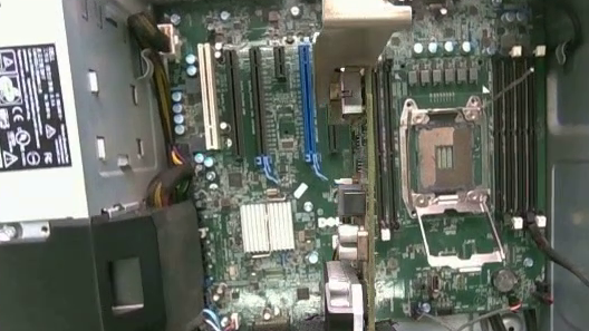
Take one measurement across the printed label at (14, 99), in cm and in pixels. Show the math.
Actual size ≈ 6.3 cm
Edge pixels: (9, 48), (21, 169)
Apparent size = √((21 − 9)² + (169 − 48)²) = 122 px
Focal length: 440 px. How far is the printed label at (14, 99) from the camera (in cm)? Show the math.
Depth = focal length × actual size ÷ apparent size = 440 × 6.3 ÷ 122 = 22.7 cm
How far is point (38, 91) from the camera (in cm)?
22.7
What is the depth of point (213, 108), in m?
0.36
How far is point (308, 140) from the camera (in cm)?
36.7
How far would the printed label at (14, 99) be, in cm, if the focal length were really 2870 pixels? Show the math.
Depth = focal length × actual size ÷ apparent size = 2870 × 6.3 ÷ 122 = 148.2 cm
